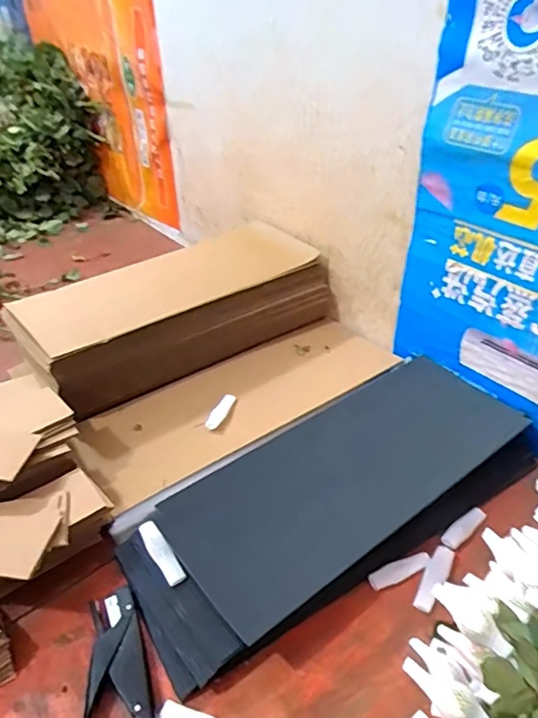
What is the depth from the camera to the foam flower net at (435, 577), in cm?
67.2
